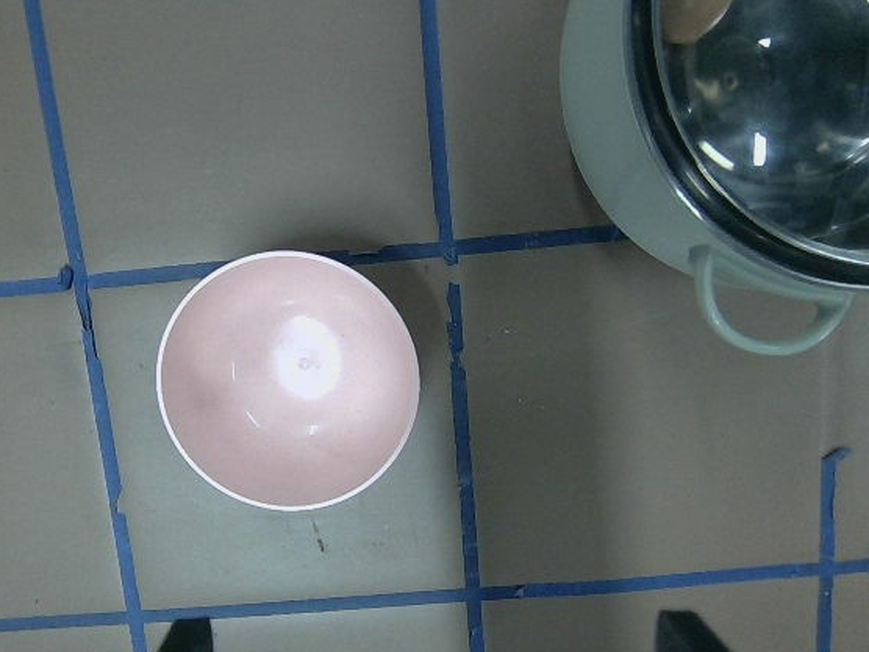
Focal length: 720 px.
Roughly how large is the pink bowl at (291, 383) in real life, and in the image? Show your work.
True size: about 14.8 cm
Edge pixels: (157, 381), (418, 381)
Apparent size = 418 - 157 = 261 px
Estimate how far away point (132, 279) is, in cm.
47.0
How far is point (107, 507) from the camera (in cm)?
49.9
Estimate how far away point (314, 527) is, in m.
0.496
